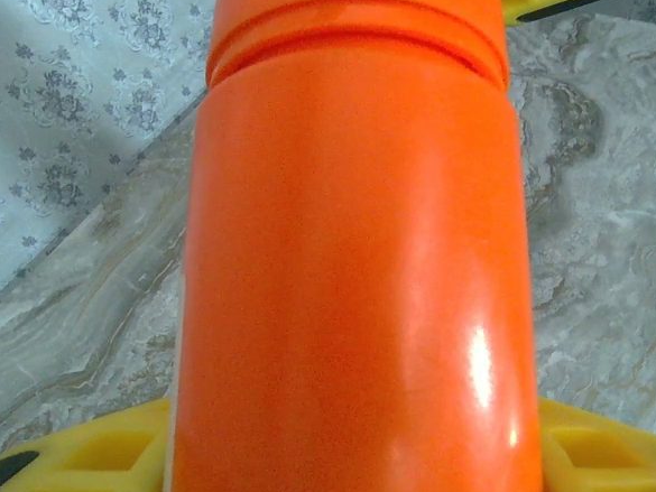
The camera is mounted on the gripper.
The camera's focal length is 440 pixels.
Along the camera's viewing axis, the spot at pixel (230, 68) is 6.7 cm out.
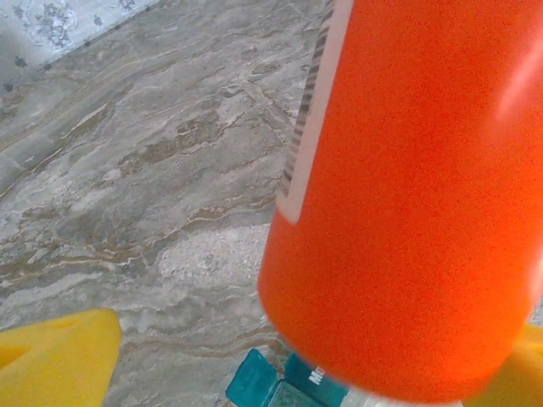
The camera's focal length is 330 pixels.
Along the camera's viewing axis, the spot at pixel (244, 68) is 42.2 cm out.
